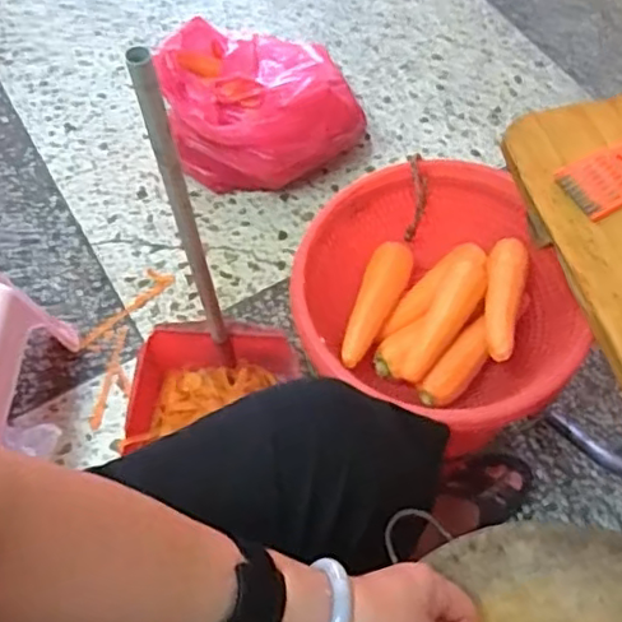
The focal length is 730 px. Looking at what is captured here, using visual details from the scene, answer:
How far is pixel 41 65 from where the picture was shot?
157.1cm

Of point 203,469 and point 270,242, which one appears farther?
point 270,242

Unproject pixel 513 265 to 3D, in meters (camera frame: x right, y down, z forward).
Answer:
(0.252, -0.056, 0.891)

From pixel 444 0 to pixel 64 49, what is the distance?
0.854m

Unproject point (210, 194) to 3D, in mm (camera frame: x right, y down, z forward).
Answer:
(-187, -220, 1378)

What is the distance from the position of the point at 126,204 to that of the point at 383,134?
1.709ft

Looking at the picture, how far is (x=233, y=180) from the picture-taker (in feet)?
4.460

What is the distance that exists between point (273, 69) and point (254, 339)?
50.8cm

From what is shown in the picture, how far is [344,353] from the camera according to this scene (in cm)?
86.8

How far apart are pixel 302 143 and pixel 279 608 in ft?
3.174

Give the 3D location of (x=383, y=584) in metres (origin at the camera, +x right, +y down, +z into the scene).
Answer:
(0.047, 0.178, 0.473)

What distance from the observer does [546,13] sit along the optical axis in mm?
1612

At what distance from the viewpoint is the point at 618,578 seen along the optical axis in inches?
21.44

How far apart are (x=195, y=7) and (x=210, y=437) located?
4.449ft

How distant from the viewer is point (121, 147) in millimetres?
1453

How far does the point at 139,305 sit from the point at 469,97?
803mm

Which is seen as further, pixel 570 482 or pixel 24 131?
pixel 24 131

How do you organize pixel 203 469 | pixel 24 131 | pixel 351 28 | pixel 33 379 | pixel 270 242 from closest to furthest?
pixel 203 469, pixel 33 379, pixel 270 242, pixel 24 131, pixel 351 28

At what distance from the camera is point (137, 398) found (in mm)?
1156

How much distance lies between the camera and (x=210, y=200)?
4.499ft

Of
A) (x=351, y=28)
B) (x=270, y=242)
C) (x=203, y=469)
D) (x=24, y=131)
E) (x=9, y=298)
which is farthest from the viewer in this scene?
(x=351, y=28)

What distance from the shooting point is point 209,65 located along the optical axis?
54.99 inches

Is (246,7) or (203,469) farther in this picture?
(246,7)
